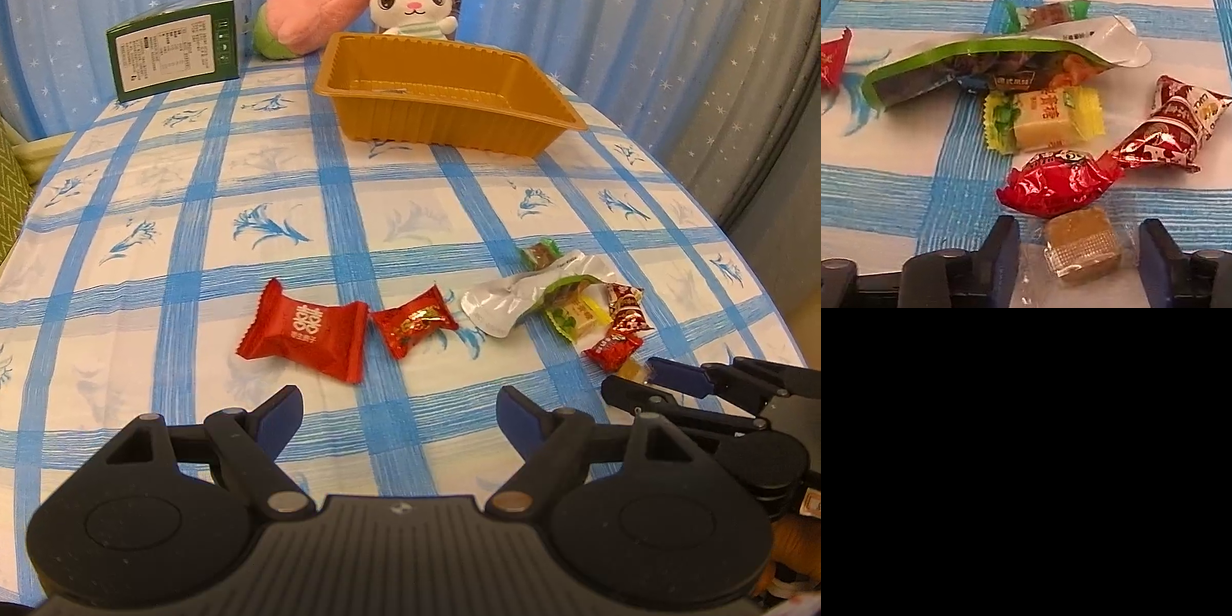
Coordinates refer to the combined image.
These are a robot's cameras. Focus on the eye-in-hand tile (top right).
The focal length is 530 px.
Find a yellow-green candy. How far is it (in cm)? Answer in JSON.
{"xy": [1043, 118], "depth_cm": 19.4}
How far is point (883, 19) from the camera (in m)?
0.258
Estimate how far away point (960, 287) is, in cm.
8.9
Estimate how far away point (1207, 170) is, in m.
0.193
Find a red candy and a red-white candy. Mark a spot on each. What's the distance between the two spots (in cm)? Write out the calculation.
Red candy: at (1058, 184), depth ~ 16.7 cm
Red-white candy: at (1177, 121), depth ~ 18.8 cm
Offset across the image ~ 4.6 cm
Depth offset = 18.8 - 16.7 = 2.1 cm
Straight-line distance = sqrt(offset across the image**2 + depth offset**2) = sqrt(4.6**2 + 2.1**2) = 5.1 cm
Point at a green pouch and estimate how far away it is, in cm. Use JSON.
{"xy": [994, 69], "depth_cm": 20.4}
